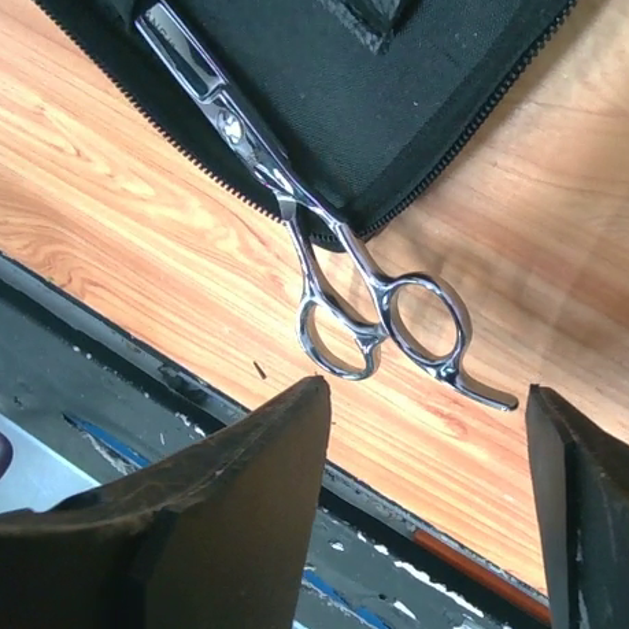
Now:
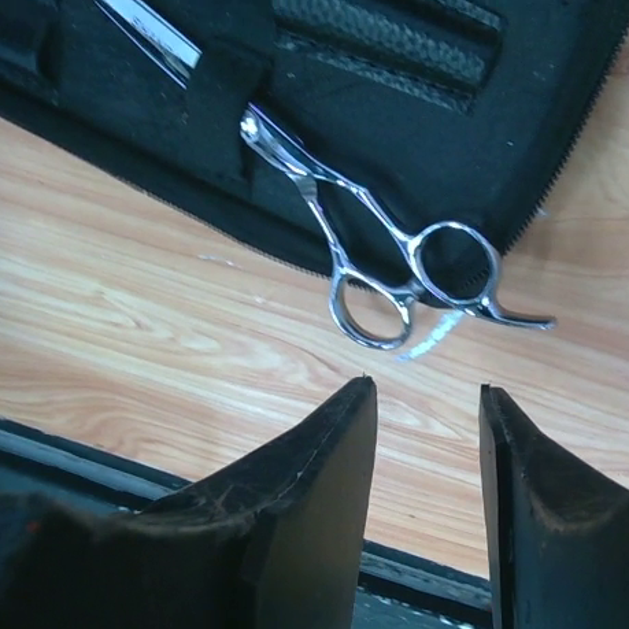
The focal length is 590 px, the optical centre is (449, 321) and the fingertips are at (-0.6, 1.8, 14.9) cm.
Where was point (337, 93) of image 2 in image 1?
out of view
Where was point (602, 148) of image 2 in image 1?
[591, 18]
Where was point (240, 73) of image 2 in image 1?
out of view
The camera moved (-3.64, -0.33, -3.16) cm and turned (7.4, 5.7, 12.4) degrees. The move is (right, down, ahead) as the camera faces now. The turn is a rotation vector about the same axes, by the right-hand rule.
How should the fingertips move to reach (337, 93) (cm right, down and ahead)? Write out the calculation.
Match in image 1: out of view, so can't triangulate
Depth by eye ≈ 15.2 cm
Right of the camera = (x - centre x) * depth / focal length = (337 - 449) * 15.2 / 590 = -2.9 cm
Down from the camera = (y - centre y) * depth / focal length = (93 - 321) * 15.2 / 590 = -5.9 cm
From the fingertips = (right, down, depth) - fingertips = (-2.9, -5.9, 15.2) - (-0.6, 1.8, 14.9) = (-2.3, -7.7, 0.3) cm
Would closing now pinch that exact spot? no
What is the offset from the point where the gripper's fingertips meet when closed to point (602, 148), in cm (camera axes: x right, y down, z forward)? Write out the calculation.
Match in image 1: (591, 18)
Lens distortion: small
Corrected for the turn = (591, 18) rotated by (-7.4, -5.7, -12.4) degrees = (469, 96)
Disparity in x = 469 - 602 = -133 px
Pixels from centre = 469 - 449 = 20 px
Depth = (focal length * move right - pixels from centre * move ahead) / disparity = (590 * (-3.64) - 20 * (-3.16)) / (-133) = (-2147.6 - (-63.2)) / (-133) = -2084.4 / (-133) = 15.7 cm
Right of the camera = (x - centre x) * depth / focal length = (602 - 449) * 15.7 / 590 = 4.1 cm
Down from the camera = (y - centre y) * depth / focal length = (148 - 321) * 15.7 / 590 = -4.6 cm
From the fingertips = (right, down, depth) - fingertips = (4.1, -4.6, 15.7) - (-0.6, 1.8, 14.9) = (4.7, -6.4, 0.8) cm
Would closing now pinch that exact spot? no
